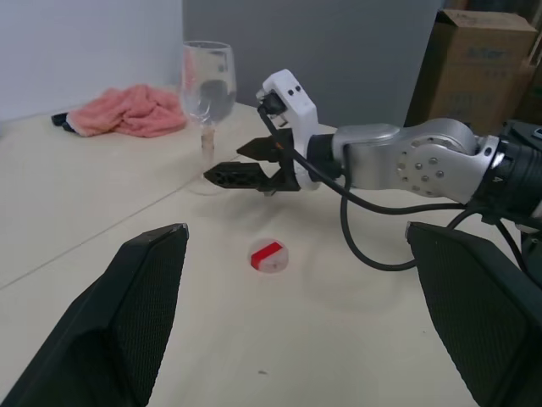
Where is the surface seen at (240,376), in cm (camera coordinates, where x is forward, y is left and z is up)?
(22.4, 2.1, -11.6)

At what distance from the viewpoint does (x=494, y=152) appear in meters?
0.252

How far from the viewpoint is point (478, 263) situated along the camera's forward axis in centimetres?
7.2

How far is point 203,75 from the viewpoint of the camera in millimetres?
353

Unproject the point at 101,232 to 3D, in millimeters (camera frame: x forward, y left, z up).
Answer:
(343, 175, -29)

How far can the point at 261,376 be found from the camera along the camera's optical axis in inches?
8.87

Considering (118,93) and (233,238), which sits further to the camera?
(118,93)

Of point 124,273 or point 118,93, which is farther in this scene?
point 118,93

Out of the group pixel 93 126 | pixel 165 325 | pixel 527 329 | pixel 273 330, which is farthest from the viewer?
pixel 93 126

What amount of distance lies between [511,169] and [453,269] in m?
0.219

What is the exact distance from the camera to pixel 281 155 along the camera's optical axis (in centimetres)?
32.9

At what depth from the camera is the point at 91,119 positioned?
0.543 meters

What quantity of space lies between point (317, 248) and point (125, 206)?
22.2 centimetres

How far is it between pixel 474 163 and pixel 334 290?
15.2 centimetres

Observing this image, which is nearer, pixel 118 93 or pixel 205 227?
pixel 205 227

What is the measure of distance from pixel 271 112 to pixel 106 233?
20.7cm

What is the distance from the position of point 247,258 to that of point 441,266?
0.818ft

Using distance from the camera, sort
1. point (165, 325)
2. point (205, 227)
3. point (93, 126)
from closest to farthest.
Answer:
point (165, 325) → point (205, 227) → point (93, 126)

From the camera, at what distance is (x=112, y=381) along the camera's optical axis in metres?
0.063

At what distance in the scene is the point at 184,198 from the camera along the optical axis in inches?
15.94

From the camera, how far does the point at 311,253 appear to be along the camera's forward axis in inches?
13.15

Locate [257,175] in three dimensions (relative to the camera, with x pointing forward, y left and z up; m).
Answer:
(0.345, 0.013, 0.030)

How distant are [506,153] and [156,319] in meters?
0.275
